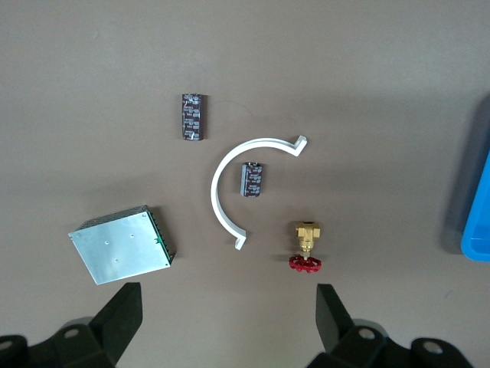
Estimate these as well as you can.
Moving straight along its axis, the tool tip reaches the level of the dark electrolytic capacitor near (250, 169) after 10 in.
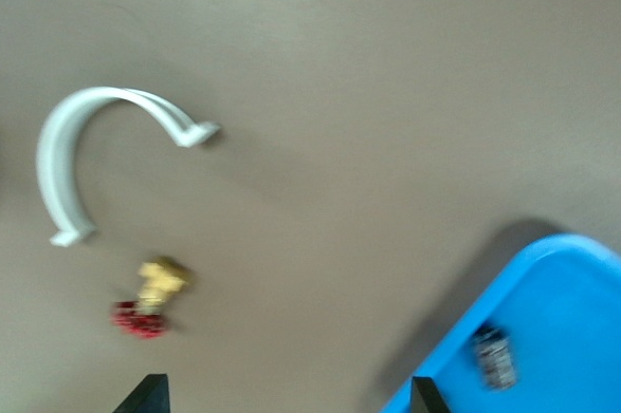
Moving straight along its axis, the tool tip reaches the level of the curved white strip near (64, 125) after 8 in.
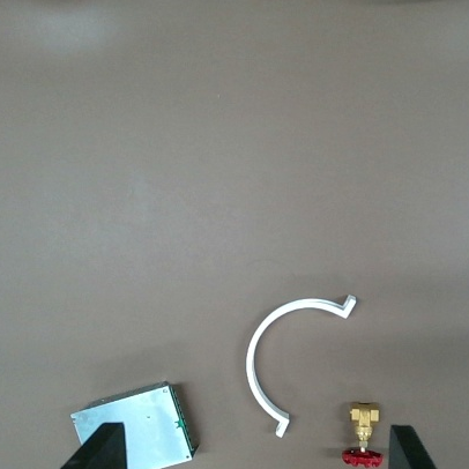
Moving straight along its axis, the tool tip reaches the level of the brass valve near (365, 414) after 15 in.
